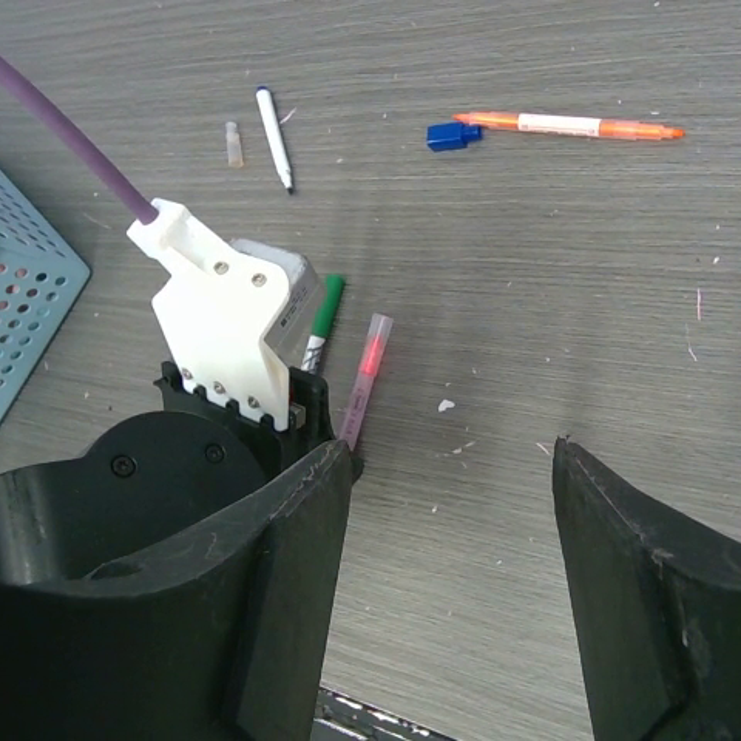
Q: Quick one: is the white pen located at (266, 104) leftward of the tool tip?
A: yes
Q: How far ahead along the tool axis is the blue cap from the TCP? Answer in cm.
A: approx. 26.7 cm
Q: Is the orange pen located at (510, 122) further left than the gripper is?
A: no
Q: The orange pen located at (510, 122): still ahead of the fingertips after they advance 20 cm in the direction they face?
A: yes
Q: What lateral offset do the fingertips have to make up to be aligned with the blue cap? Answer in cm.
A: right: 0.2 cm
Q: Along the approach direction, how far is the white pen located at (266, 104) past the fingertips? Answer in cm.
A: approx. 34.2 cm
